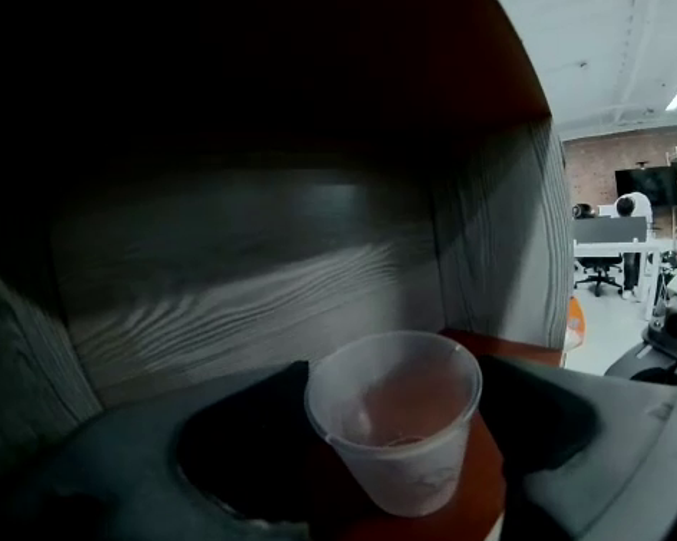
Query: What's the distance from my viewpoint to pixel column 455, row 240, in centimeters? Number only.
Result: 19.5
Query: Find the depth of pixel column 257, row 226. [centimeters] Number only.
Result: 12.8
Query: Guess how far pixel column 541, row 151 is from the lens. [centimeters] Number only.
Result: 10.6
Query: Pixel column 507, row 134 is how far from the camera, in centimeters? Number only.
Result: 12.4
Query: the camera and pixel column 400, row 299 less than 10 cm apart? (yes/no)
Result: No
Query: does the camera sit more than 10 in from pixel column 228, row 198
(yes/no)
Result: No
